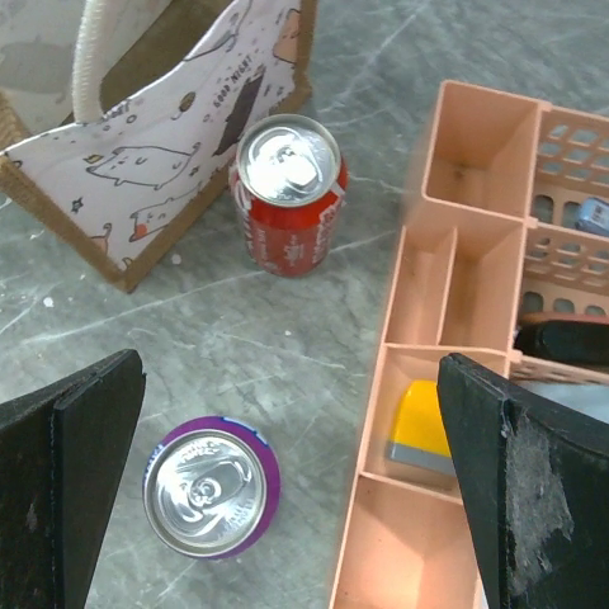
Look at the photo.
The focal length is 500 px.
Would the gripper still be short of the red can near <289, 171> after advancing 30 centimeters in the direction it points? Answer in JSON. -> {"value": false}
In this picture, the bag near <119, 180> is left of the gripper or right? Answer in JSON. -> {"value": "left"}
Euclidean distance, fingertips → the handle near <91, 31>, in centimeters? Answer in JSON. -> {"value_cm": 14.0}
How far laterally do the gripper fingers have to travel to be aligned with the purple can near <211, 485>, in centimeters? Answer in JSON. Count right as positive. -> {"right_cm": -4.1}
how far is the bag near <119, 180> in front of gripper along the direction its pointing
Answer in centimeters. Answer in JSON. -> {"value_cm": 14.0}
